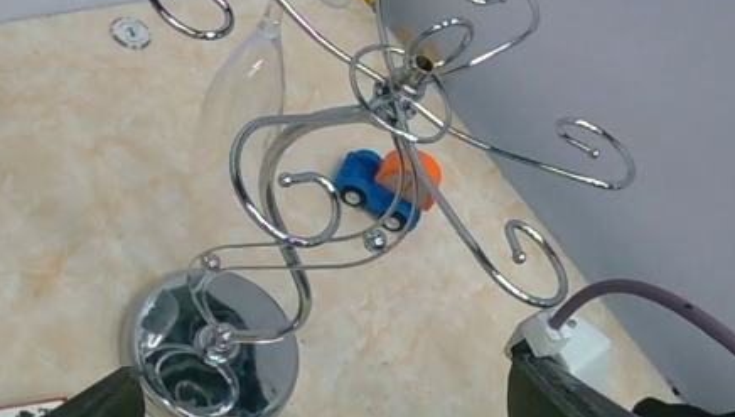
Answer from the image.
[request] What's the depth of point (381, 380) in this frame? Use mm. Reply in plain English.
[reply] Looking through the camera, point (381, 380) is about 651 millimeters away.
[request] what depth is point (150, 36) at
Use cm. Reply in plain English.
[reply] Seen from the camera, point (150, 36) lies at a depth of 75.8 centimeters.
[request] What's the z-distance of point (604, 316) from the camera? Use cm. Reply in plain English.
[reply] From where the picture was taken, point (604, 316) is about 84.9 centimeters away.
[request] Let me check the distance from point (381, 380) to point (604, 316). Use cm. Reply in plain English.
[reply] The straight-line distance between point (381, 380) and point (604, 316) is 32.9 centimeters.
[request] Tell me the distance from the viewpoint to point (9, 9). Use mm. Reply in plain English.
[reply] The range from the camera to point (9, 9) is 676 millimeters.
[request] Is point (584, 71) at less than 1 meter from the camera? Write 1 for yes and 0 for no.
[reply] 1
